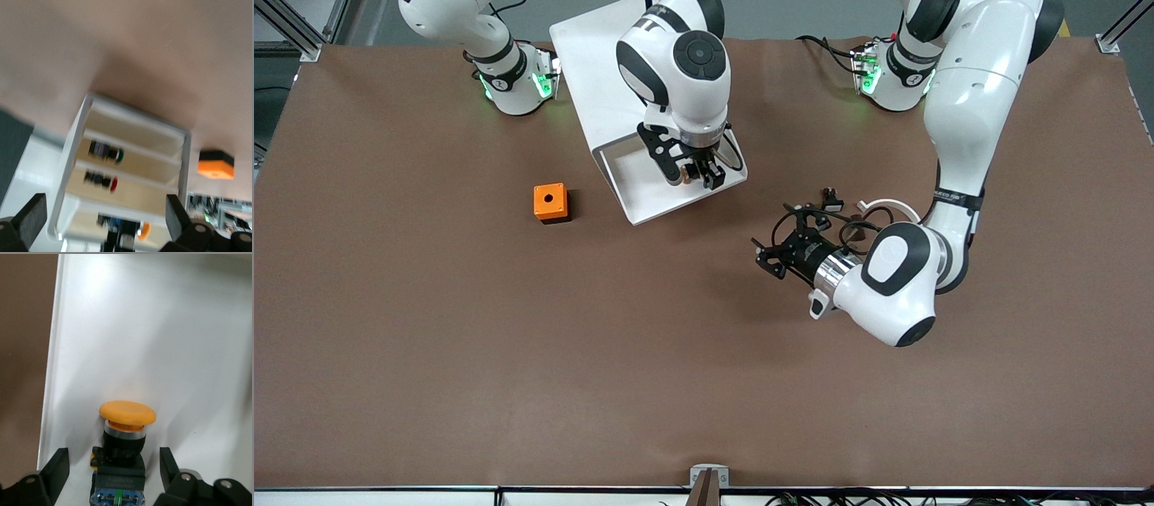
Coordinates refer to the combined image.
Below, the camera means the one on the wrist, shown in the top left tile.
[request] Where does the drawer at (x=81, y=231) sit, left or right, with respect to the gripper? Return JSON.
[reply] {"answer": "left"}
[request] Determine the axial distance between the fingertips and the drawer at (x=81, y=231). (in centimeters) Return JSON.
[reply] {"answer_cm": 20.3}
